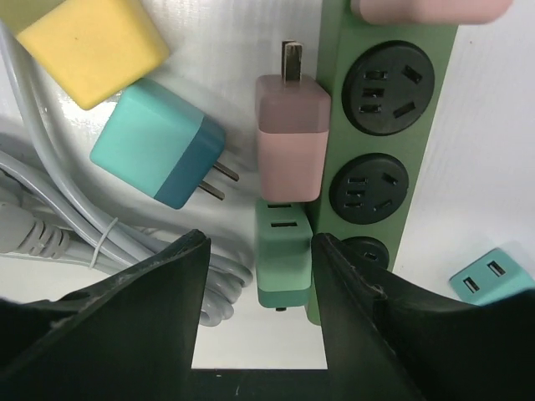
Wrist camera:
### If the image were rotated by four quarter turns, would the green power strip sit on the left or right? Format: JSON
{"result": "right"}

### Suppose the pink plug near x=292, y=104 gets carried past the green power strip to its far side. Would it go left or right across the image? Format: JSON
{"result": "right"}

